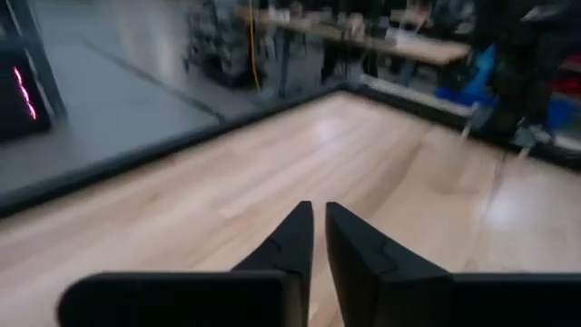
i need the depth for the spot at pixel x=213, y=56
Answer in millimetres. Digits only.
3004
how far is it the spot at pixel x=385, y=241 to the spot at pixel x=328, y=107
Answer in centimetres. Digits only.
65.5
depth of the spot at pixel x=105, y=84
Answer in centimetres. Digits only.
263.5
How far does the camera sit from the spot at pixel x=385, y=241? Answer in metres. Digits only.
0.073
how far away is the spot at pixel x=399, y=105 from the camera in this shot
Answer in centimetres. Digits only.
73.4
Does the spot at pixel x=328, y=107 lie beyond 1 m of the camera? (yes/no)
no
